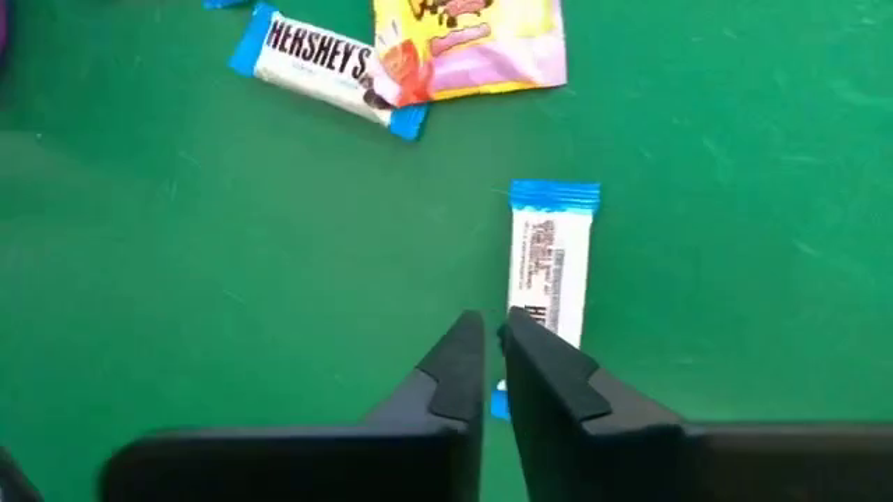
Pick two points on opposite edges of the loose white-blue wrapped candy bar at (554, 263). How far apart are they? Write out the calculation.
Real size ~ 2.8 cm
Endpoints: (511, 261), (588, 265)
Apparent size = sqrt((588 - 511)**2 + (265 - 261)**2) = 77 px
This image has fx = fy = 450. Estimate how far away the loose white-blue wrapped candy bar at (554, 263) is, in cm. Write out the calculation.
Distance = focal length * real size / apparent size = 450 * 2.8 / 77 = 16.4 cm
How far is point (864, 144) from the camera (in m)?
0.15
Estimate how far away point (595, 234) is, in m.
0.17
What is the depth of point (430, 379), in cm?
6.8
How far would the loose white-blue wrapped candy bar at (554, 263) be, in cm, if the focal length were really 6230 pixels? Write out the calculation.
Distance = focal length * real size / apparent size = 6230 * 2.8 / 77 = 226.5 cm
